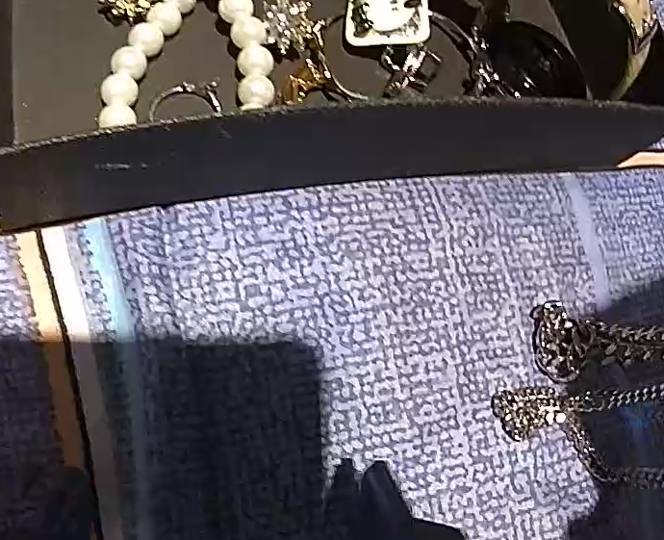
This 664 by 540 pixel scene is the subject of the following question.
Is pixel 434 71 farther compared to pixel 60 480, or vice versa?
pixel 434 71

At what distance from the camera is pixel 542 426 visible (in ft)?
0.511

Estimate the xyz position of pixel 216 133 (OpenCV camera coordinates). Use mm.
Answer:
(-23, -28, 118)

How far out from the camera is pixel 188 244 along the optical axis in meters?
0.148

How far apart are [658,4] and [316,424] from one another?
0.774ft

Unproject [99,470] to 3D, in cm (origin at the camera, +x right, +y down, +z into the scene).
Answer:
(-5.4, 4.7, 12.6)

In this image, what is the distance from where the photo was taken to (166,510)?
126 millimetres

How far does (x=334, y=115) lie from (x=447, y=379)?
7.5 centimetres

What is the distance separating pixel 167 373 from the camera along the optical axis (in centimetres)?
13.7

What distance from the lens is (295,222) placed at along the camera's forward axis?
6.15 inches

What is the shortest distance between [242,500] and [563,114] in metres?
0.126

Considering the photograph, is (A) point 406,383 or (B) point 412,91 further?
(B) point 412,91

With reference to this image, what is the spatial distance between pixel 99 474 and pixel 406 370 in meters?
0.081

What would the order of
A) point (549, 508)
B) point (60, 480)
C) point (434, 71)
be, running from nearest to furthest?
point (60, 480), point (549, 508), point (434, 71)

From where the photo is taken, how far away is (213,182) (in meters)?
0.142

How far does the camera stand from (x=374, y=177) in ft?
0.536

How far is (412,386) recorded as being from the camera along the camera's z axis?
0.151 meters

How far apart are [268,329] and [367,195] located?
0.048m

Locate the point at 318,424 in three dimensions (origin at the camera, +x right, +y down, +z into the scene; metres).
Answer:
(-0.003, 0.037, 0.141)

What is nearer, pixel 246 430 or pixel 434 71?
pixel 246 430

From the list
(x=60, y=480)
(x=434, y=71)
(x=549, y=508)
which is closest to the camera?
(x=60, y=480)

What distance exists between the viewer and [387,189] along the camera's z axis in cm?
16.7

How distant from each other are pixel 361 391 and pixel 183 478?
0.049 meters
